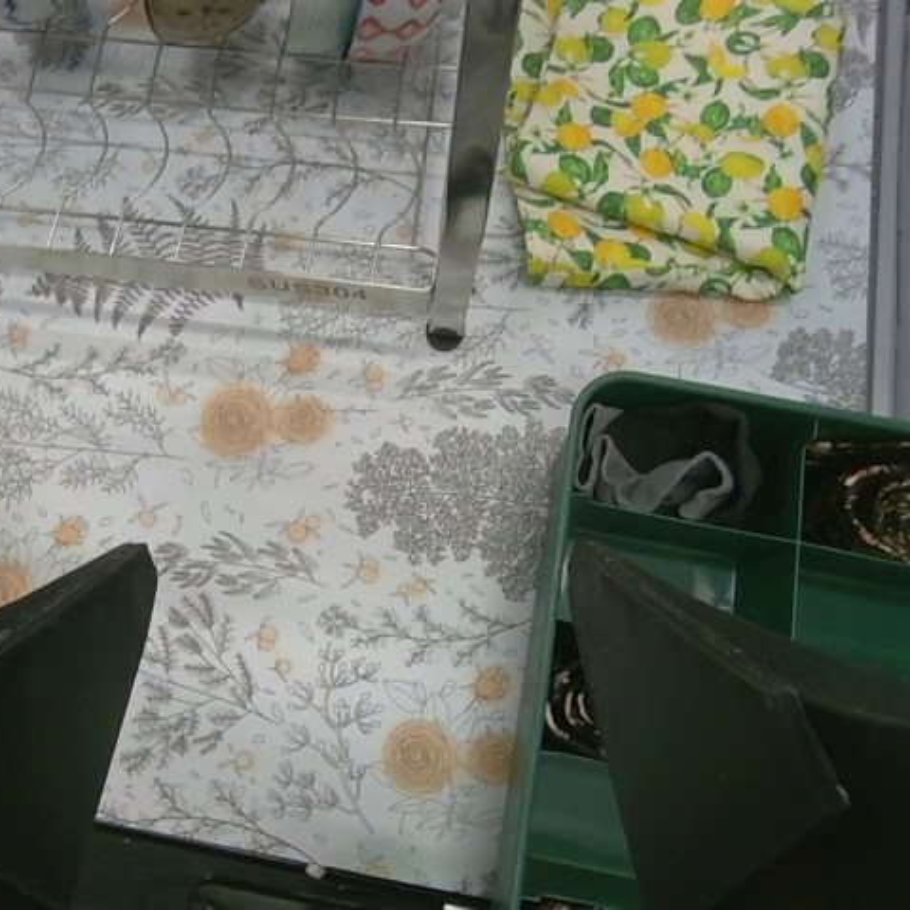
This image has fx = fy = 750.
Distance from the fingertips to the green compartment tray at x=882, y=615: 392 millimetres.
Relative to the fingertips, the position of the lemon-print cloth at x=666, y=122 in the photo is higher.
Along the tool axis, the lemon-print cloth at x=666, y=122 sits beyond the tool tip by 380 millimetres.
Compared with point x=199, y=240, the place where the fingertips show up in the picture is lower.
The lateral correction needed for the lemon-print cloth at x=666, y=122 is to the right.
